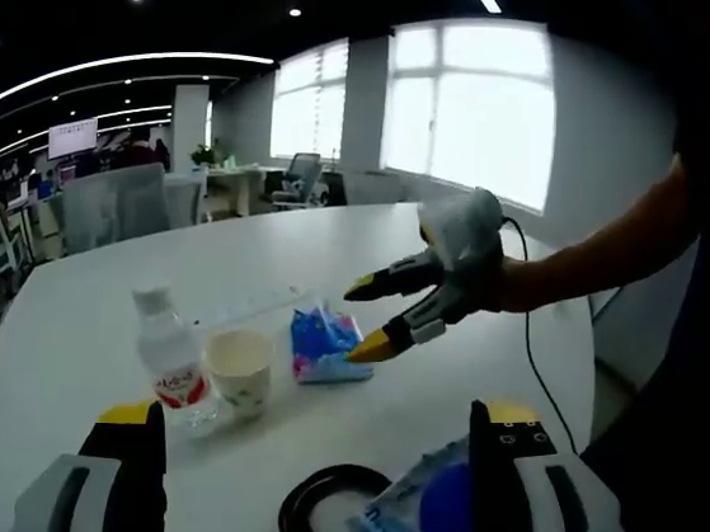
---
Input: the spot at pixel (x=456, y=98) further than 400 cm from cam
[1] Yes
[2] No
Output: 2
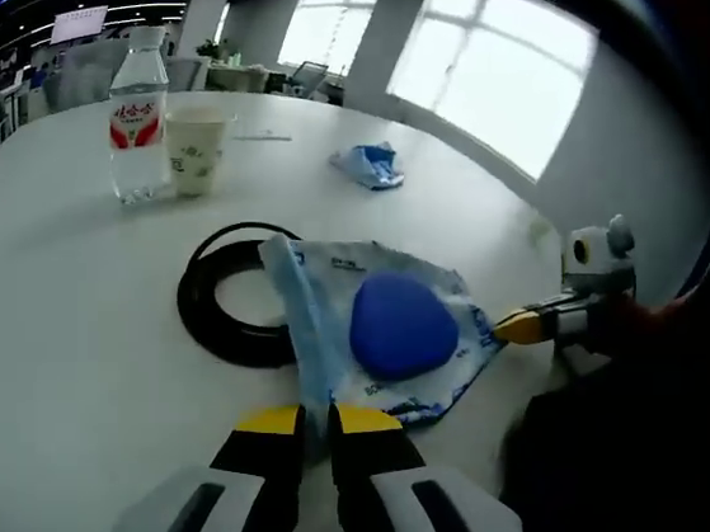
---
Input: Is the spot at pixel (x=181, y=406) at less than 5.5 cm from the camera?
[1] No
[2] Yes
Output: 1
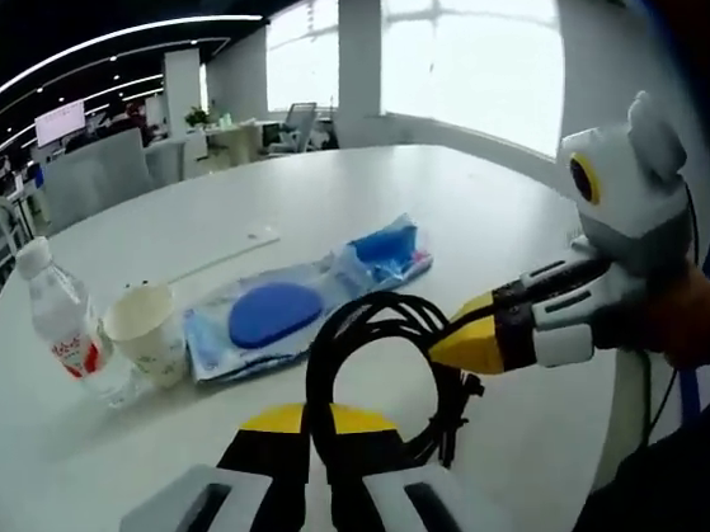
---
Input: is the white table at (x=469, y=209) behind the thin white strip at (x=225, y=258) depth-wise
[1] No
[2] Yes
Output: 2
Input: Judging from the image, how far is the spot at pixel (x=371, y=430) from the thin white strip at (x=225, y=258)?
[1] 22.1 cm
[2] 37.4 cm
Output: 2
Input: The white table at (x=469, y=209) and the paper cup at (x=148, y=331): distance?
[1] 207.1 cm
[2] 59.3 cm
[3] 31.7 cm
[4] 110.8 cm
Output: 2
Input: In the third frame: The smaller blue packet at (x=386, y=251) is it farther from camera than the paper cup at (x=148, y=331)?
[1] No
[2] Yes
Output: 2
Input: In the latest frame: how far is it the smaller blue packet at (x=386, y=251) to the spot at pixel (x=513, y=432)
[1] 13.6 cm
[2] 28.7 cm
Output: 2
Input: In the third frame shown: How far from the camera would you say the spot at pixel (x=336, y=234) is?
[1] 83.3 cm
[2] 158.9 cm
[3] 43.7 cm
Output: 3
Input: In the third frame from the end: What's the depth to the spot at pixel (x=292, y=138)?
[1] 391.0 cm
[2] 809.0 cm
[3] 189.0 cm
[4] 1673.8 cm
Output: 1
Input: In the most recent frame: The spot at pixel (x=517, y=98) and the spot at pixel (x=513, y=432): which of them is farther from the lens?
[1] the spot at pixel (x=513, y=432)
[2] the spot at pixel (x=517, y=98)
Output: 2
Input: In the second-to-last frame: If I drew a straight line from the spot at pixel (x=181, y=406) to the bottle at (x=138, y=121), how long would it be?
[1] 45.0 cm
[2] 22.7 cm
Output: 2
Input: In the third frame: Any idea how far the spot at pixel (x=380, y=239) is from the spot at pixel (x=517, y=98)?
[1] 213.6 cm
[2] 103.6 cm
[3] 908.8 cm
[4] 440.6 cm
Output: 1
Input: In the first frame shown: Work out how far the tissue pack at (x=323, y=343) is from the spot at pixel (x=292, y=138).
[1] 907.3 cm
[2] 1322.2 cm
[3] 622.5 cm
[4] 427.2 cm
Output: 4
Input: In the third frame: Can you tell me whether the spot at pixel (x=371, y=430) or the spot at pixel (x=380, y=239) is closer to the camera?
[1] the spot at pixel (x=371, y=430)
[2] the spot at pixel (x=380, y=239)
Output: 1
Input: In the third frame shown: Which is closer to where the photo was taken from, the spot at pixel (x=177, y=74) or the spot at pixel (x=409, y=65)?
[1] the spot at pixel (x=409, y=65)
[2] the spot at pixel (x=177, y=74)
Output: 1
